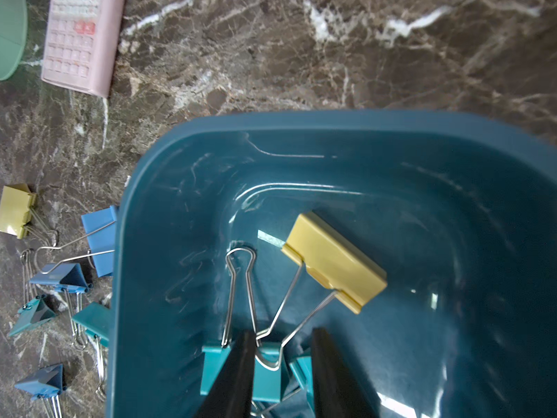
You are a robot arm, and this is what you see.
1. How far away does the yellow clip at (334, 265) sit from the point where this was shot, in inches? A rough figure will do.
5 in
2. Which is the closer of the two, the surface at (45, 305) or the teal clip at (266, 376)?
the teal clip at (266, 376)
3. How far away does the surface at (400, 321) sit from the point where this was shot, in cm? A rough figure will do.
12 cm
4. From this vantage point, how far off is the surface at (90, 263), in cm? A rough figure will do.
22 cm
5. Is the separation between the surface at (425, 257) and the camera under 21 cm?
yes
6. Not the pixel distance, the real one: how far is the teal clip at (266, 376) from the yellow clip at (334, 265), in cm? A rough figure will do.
7 cm
